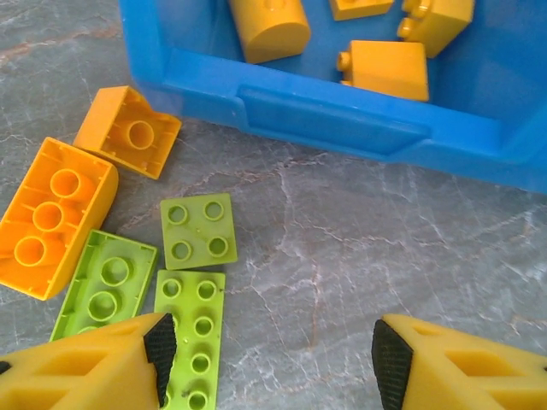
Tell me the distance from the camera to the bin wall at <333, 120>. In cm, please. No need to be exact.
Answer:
13
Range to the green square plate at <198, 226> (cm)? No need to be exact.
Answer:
15
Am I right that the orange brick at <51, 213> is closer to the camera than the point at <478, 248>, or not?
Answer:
yes
